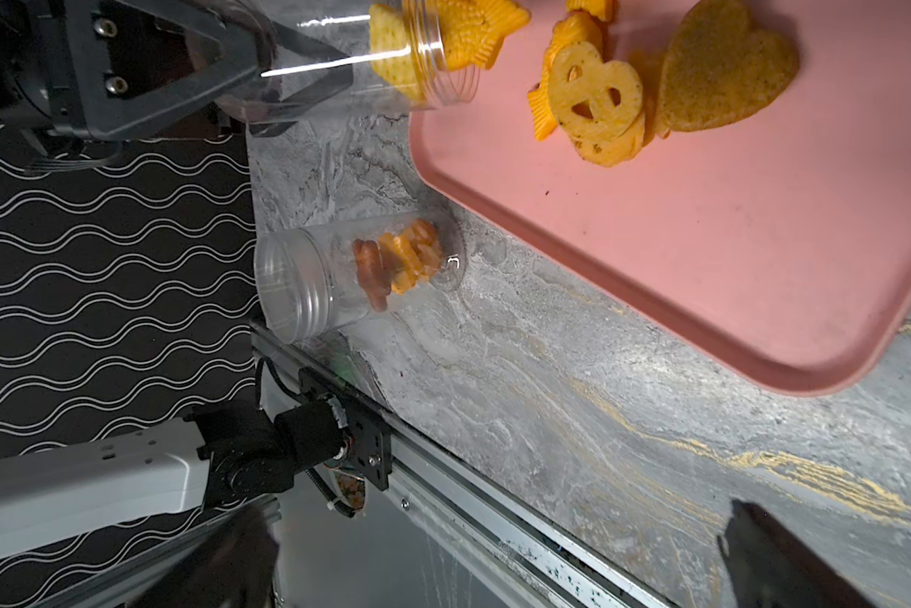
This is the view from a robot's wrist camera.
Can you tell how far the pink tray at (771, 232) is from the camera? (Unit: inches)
Its depth is about 7.9 inches.
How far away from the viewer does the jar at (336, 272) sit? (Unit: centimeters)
It's about 28.7 centimeters away.
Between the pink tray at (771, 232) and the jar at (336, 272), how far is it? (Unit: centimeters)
Approximately 23.5 centimeters.
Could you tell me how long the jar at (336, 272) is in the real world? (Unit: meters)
Maybe 0.141 meters.
